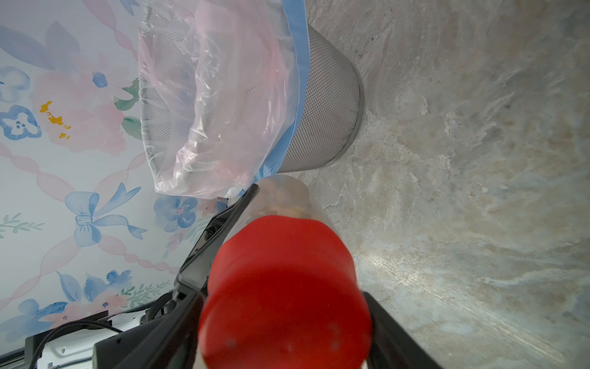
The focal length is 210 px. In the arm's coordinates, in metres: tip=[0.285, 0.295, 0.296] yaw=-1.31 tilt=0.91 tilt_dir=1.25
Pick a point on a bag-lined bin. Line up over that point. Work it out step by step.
Bag-lined bin: pixel (325, 111)
Going straight down, the gripper lands at: (432, 223)
Offset right in the picture ≈ -0.101 m
Offset up in the picture ≈ 0.143 m
Picture right, in the arm's axes = (cos(yaw), sin(yaw)) = (cos(-1.31), sin(-1.31)) = (0.258, -0.966)
Picture up, in the arm's axes = (-sin(yaw), cos(yaw)) = (0.966, 0.258)
Move = offset right × picture right + offset up × picture up = -0.101 × (0.258, -0.966) + 0.143 × (0.966, 0.258) = (0.112, 0.134) m
Goal = tip + move = (0.285, 0.295) + (0.112, 0.134) = (0.397, 0.429) m
Length of the move = √(0.112² + 0.134²) = 0.175 m
Lined up before the move (within 0.02 m)? 0.175 ≥ 0.02, so no
